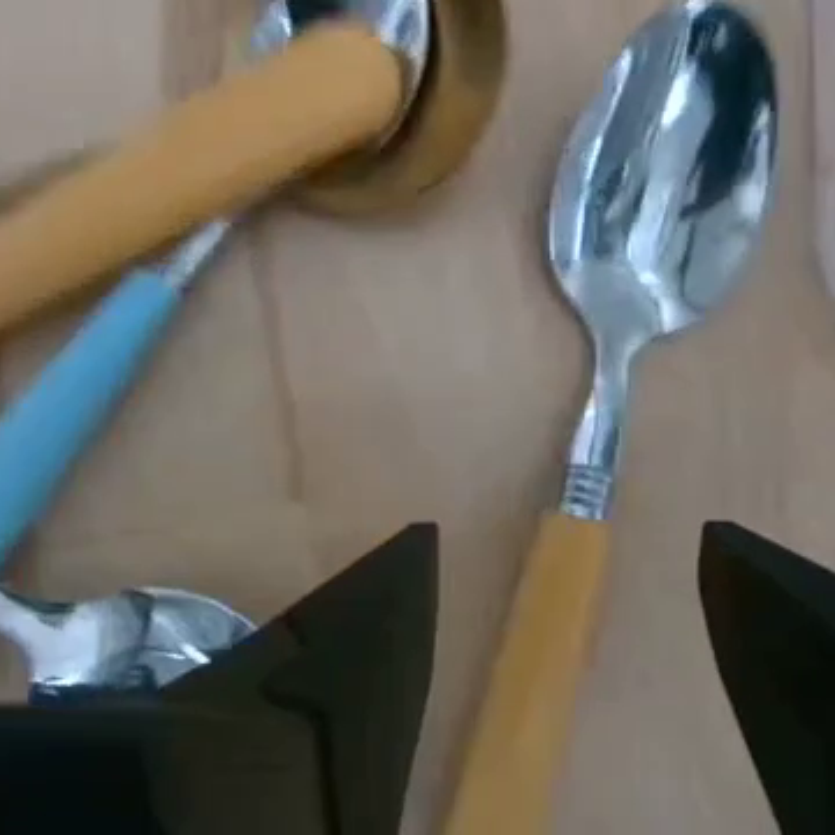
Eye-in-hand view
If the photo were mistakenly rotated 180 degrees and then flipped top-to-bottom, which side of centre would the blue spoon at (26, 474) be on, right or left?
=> right
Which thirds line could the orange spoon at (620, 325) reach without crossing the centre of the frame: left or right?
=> right
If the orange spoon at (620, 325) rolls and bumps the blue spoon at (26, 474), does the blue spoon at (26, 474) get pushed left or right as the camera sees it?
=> left
